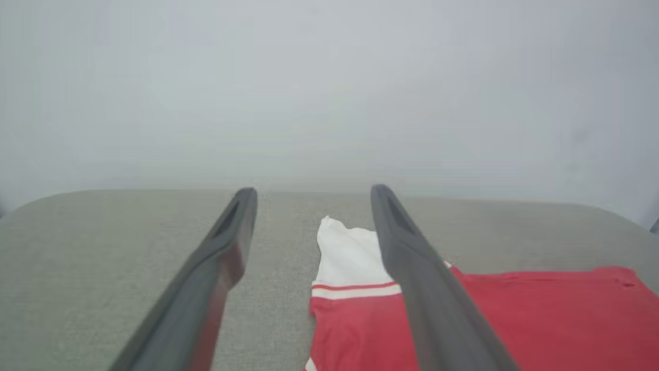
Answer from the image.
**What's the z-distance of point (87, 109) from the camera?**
20.9 inches

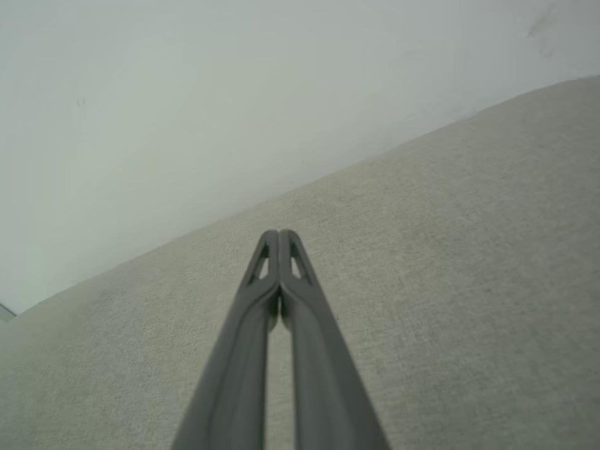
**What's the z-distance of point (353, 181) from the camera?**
14.9 inches

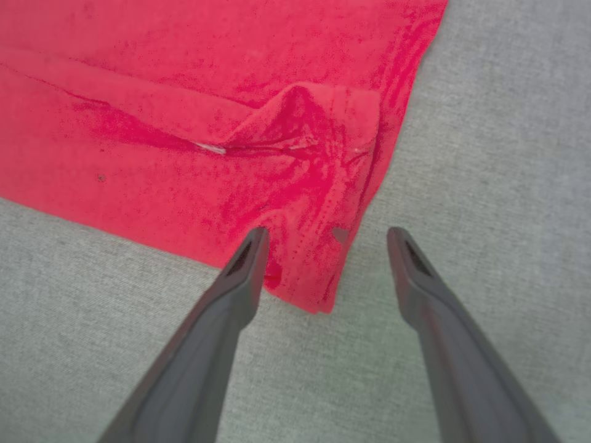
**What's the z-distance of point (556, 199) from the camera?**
5.1 inches

